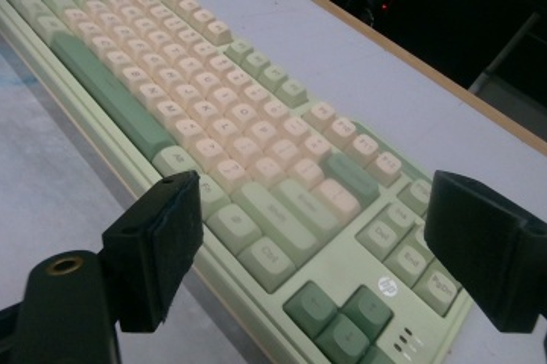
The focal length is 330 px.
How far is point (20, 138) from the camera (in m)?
0.19
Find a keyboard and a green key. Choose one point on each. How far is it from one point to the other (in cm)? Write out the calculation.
Keyboard: at (318, 267), depth: about 16.1 cm
Green key: at (309, 307), depth: about 14.1 cm
Difference in the image plane: about 1.3 cm
Depth difference = 16.1 - 14.1 = 2.0 cm
Total distance = sqrt(difference in the image plane^2 + depth difference^2) = sqrt(1.3^2 + 2.0^2) = 2.4 cm
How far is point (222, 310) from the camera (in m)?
0.16
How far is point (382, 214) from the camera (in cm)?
18.7
